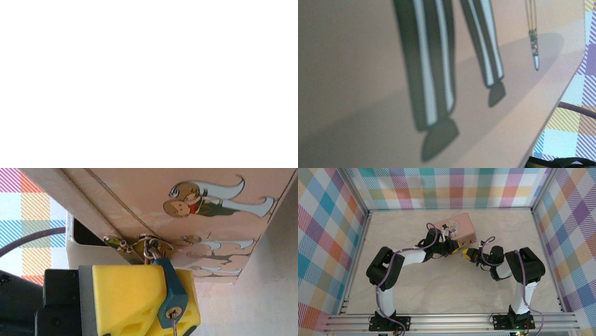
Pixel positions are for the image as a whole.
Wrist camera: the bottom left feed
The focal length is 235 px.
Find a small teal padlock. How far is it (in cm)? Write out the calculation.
Pixel: (172, 294)
Edge pixels: (169, 259), (173, 316)
Size in the image = √((173 − 169)² + (316 − 259)²) = 57 px
Actual size ≈ 2.6 cm
Depth = focal length × actual size / size in the image = 235 × 2.6 / 57 = 10.7 cm
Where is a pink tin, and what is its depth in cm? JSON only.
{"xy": [184, 185], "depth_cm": 7.4}
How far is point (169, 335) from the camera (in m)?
0.128
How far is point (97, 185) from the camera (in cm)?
7.5
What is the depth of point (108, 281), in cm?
10.5
